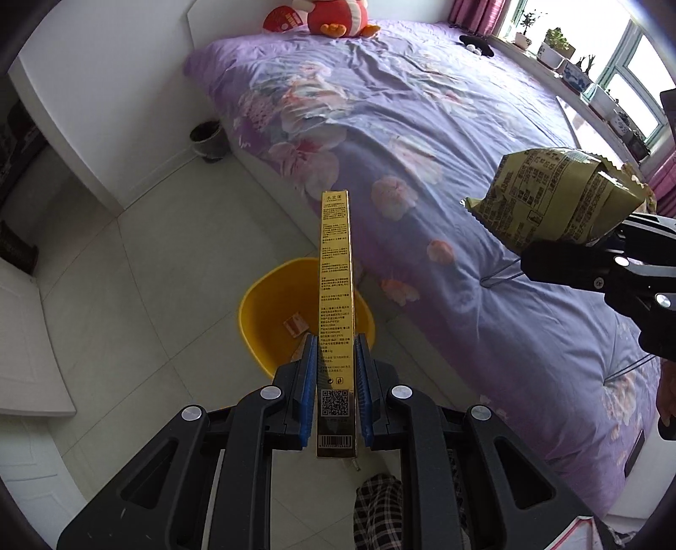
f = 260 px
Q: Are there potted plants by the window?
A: Yes, there are potted plants on the windowsill.
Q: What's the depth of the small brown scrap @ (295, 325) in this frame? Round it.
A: Roughly 65 centimeters.
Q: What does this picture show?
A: A gripper holds an upright item in a bedroom with a tiled floor, while another gripper at the right holds a crumpled wrapper.
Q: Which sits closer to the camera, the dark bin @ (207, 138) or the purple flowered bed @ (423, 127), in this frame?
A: The purple flowered bed.
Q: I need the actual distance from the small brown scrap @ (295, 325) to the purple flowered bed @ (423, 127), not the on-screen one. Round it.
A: Roughly 57 centimeters.
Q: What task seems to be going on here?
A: Putting trash in a bin
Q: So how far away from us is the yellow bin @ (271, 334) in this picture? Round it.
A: Roughly 61 centimeters.
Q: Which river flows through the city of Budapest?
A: The Danube
